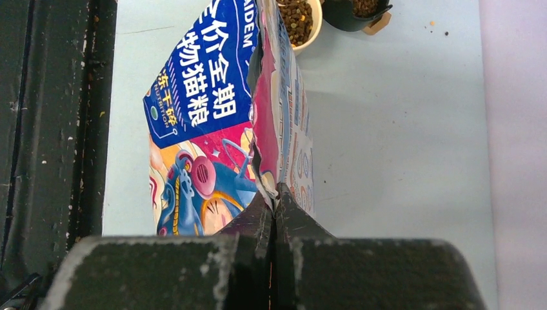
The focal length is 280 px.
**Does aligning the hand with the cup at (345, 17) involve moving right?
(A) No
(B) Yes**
B

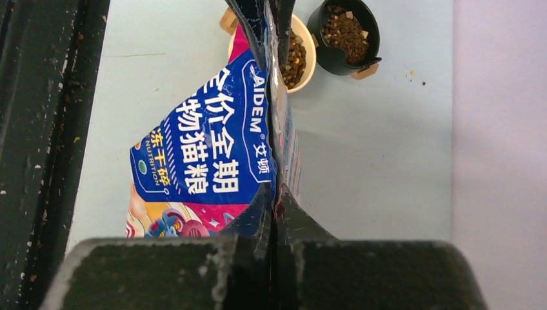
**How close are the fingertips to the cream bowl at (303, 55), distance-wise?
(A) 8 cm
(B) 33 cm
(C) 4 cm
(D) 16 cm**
B

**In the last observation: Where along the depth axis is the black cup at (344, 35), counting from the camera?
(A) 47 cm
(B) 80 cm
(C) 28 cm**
A

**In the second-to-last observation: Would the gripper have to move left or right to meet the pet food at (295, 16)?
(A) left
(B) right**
B

